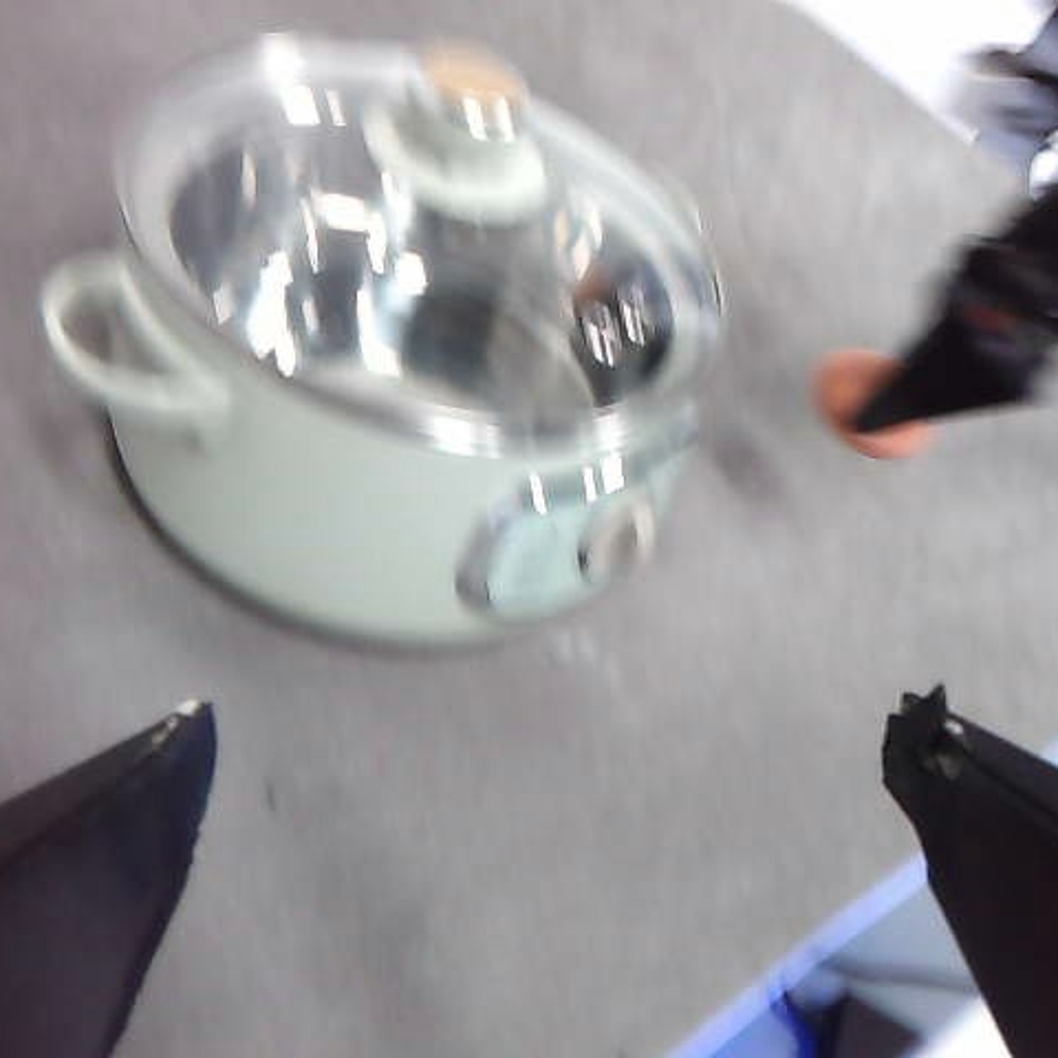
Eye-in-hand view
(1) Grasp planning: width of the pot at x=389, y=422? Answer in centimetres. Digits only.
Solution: 22.0
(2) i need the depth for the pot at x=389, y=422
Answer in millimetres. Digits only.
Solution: 318
